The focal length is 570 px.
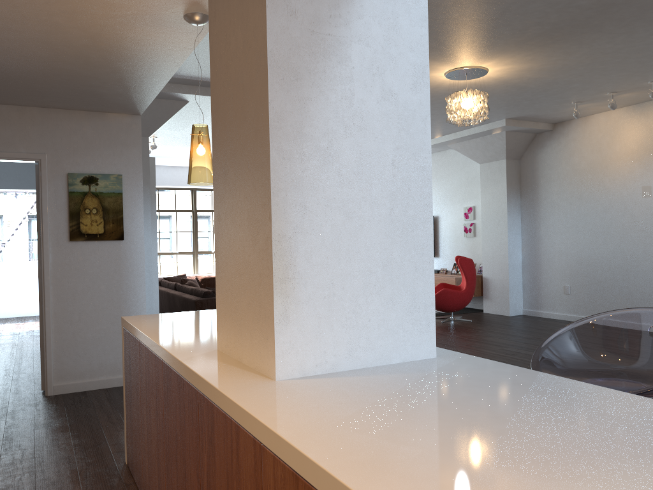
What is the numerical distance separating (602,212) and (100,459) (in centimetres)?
717

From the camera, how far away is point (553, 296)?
8.75 meters

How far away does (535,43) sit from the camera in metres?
5.02

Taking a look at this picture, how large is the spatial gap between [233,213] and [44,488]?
2.09 meters

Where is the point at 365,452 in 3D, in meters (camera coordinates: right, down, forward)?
(0.07, 0.40, 1.10)

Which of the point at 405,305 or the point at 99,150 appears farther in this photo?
the point at 99,150

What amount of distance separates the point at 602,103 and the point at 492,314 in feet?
12.3

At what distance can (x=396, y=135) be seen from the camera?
1.89 metres

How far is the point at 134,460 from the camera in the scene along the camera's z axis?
303cm

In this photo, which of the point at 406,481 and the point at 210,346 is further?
the point at 210,346

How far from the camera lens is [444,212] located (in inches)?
434

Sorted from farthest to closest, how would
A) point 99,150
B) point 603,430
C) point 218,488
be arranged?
point 99,150, point 218,488, point 603,430

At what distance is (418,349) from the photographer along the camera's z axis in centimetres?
192

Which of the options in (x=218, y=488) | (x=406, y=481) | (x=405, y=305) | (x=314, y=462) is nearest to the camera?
(x=406, y=481)

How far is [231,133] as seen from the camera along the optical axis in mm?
1998

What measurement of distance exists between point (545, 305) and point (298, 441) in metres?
8.50

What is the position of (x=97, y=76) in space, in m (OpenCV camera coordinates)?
(-1.65, -1.21, 4.07)

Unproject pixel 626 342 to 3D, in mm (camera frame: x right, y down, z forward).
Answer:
(1045, 341, 1970)

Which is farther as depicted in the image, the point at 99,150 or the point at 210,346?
the point at 99,150

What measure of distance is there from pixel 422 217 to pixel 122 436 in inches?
113

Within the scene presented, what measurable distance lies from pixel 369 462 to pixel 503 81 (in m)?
5.93

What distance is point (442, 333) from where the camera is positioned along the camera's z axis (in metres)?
7.65

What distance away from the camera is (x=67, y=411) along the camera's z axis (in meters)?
4.43
